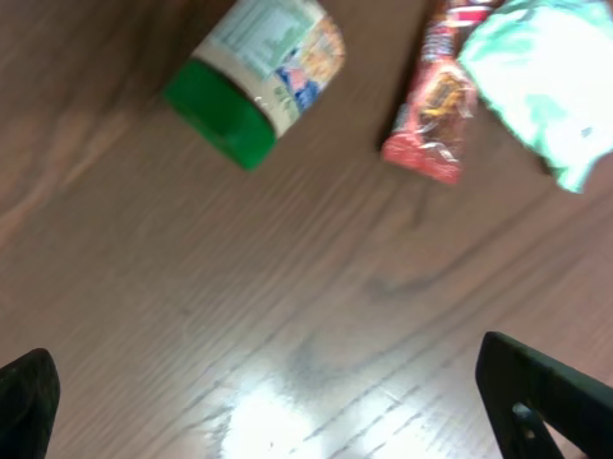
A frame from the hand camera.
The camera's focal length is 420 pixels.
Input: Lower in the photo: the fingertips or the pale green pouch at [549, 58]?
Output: The fingertips are lower in the photo.
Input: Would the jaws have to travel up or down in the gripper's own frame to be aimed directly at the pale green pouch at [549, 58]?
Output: In the tool frame, the vertical direction toward the pale green pouch at [549, 58] is up.
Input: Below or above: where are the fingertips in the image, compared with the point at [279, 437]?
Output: In the image, the fingertips are above the point at [279, 437].
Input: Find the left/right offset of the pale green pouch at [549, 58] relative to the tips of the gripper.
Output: I need to move sideways to line up with the pale green pouch at [549, 58], and the move is 0.172 m right.
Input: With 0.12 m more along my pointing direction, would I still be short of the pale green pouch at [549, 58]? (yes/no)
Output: Yes.
